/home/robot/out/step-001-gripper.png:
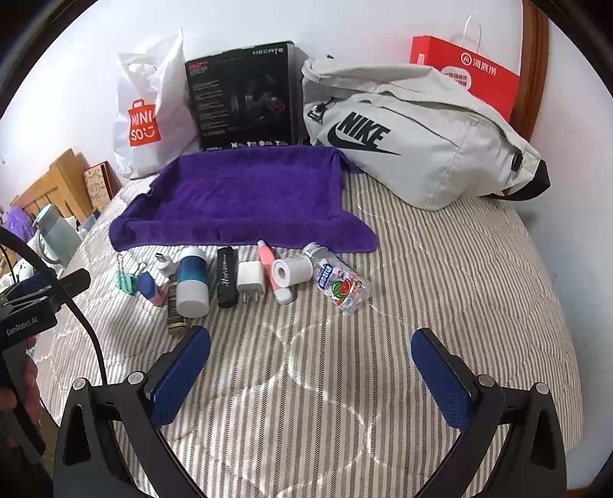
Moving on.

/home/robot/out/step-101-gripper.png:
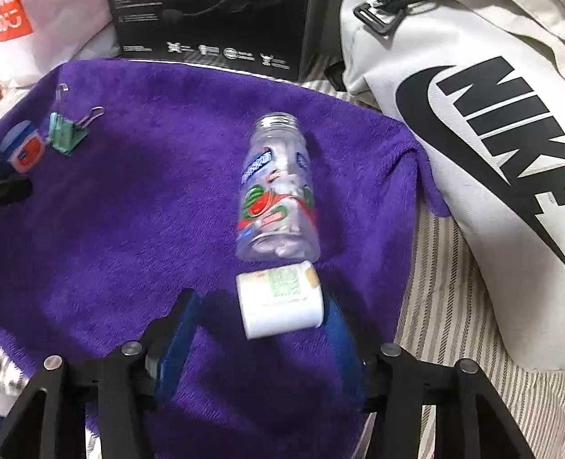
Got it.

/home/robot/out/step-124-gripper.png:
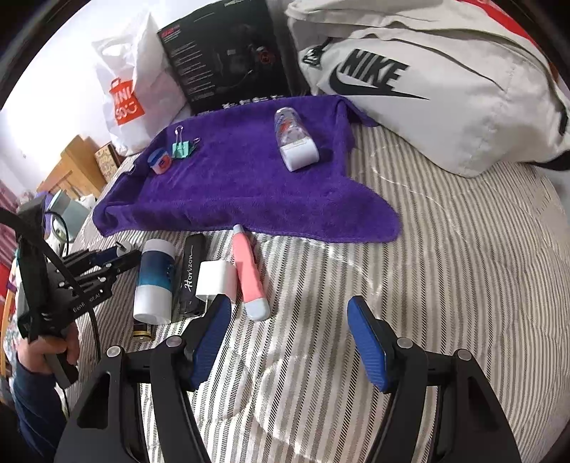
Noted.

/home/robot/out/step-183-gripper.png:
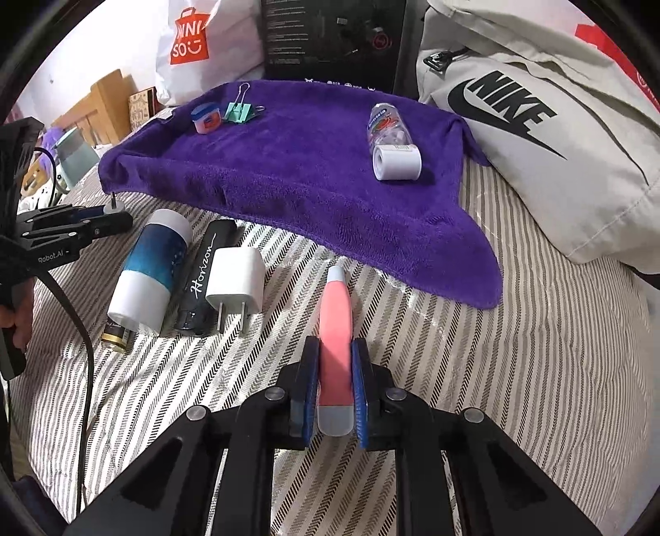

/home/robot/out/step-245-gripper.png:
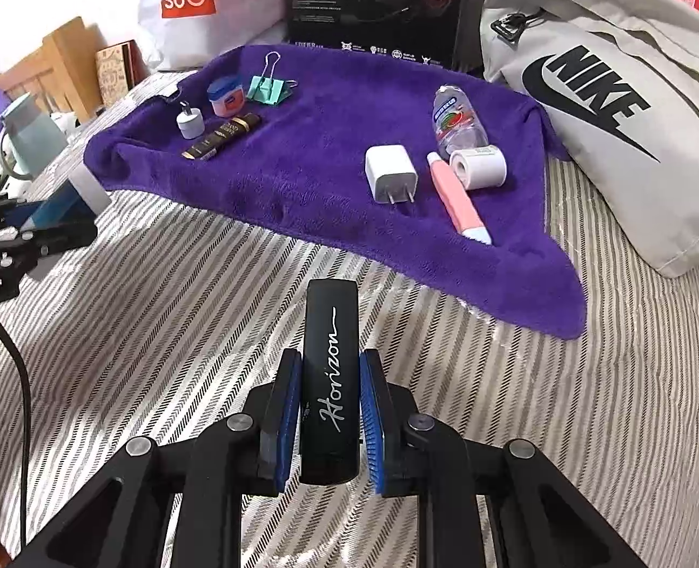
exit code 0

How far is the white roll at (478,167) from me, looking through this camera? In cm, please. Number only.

19.7

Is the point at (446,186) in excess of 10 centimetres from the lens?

Yes.

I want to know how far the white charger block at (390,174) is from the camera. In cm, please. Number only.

19.0

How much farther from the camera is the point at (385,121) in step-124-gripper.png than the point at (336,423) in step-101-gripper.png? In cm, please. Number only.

11.2

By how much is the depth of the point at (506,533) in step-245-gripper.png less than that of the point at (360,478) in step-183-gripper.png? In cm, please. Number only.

4.0

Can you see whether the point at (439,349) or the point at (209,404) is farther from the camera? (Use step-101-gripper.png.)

point at (439,349)

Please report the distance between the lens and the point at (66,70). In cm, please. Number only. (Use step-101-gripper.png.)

17.7

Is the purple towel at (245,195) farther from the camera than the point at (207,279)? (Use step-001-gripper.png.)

Yes.

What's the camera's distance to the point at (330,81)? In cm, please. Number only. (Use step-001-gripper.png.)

30.4

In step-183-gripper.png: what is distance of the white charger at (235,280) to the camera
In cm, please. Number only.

11.8

